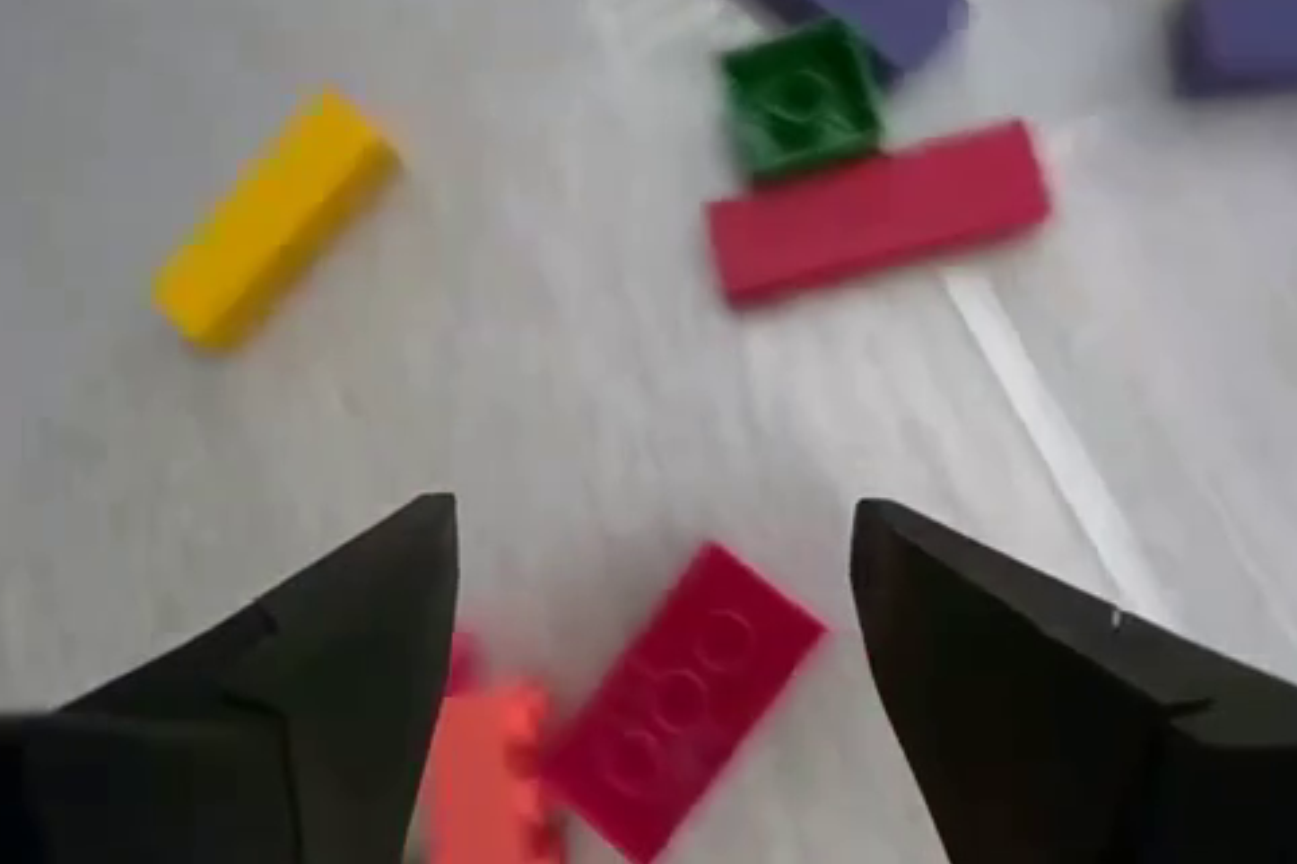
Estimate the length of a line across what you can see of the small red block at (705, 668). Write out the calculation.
Real size ≈ 6.4 cm
Edges: (589, 821), (768, 585)
Apparent size = √((768 - 589)² + (821 - 585)²) = 296 px
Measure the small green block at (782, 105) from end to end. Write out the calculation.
Real size ≈ 3.3 cm
Edges: (733, 120), (872, 79)
Apparent size = √((872 - 733)² + (120 - 79)²) = 145 px
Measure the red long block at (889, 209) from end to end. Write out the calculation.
Real size ≈ 7.4 cm
Edges: (714, 256), (1039, 170)
Apparent size = √((1039 - 714)² + (256 - 170)²) = 336 px
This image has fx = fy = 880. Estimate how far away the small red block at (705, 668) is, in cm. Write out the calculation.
Depth = focal length × real size / apparent size = 880 × 6.4 / 296 = 19.0 cm
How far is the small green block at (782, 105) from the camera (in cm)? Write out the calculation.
Depth = focal length × real size / apparent size = 880 × 3.3 / 145 = 20.0 cm
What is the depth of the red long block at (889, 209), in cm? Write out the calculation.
Depth = focal length × real size / apparent size = 880 × 7.4 / 336 = 19.4 cm
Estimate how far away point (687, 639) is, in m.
0.188
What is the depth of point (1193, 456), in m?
0.192
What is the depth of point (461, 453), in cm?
23.0
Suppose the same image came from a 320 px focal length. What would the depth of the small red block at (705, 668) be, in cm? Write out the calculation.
Depth = focal length × real size / apparent size = 320 × 6.4 / 296 = 6.9 cm
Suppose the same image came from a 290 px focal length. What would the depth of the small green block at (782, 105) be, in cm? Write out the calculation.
Depth = focal length × real size / apparent size = 290 × 3.3 / 145 = 6.6 cm
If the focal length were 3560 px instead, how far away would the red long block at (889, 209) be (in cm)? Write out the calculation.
Depth = focal length × real size / apparent size = 3560 × 7.4 / 336 = 78.4 cm
